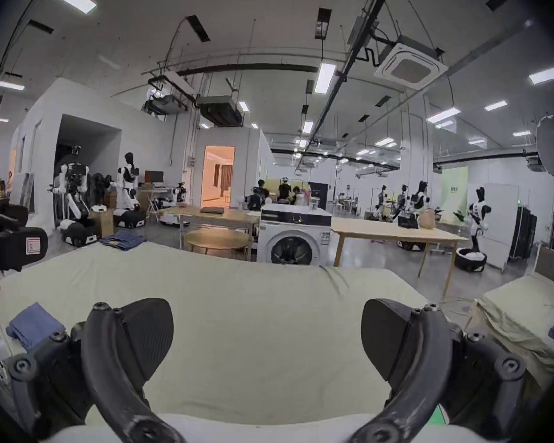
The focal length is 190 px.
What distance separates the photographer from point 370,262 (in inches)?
115.16

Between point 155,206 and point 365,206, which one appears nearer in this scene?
point 155,206

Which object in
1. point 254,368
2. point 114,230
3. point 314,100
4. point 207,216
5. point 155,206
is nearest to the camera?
point 254,368

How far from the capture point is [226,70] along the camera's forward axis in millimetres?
3151

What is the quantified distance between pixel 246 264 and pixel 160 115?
677.8 cm

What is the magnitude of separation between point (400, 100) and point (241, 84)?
21.108 ft

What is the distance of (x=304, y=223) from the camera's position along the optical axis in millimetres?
1492

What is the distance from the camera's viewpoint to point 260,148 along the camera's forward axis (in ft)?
21.223

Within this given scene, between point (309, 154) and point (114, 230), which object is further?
point (309, 154)

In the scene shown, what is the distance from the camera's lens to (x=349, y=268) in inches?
43.25

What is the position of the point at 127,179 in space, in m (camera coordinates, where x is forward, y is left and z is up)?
(2.953, 3.027, 0.821)

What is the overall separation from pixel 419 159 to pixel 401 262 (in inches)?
178.70

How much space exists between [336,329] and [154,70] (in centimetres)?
619.9

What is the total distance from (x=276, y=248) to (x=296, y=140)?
765.0 centimetres

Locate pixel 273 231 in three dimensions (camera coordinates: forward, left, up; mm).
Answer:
(1515, 30, -80)

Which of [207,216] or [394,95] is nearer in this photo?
[207,216]

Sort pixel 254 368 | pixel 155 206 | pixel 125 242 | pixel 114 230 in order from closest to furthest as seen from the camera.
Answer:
pixel 254 368 < pixel 125 242 < pixel 114 230 < pixel 155 206

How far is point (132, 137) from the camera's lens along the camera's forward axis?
3.817 m

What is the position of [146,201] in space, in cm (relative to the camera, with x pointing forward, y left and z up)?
(406.7, 336.2, 49.6)

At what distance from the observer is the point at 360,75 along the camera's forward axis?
4713mm

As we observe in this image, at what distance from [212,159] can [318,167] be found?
4465mm

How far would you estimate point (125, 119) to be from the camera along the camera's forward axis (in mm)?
3395

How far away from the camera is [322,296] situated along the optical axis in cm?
77.8
